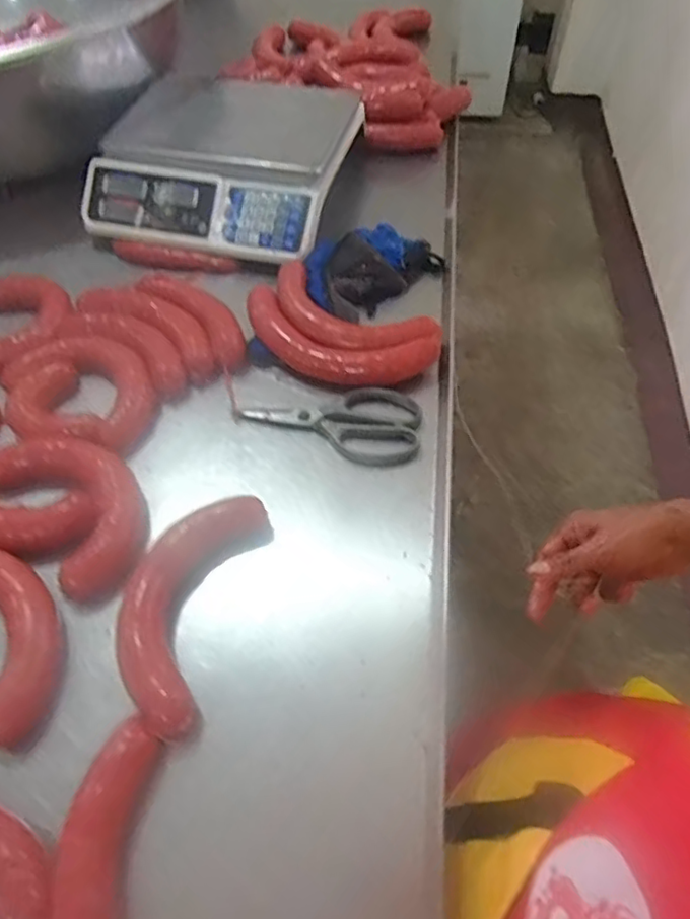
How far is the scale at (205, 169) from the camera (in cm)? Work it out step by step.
Opposite edges: (87, 169), (340, 169)
Actual size: about 36.4 cm
Apparent size = 340 - 87 = 253 px
Focal length: about 610 px
Distance = focal length * actual size / apparent size = 610 * 36.4 / 253 = 87.8 cm
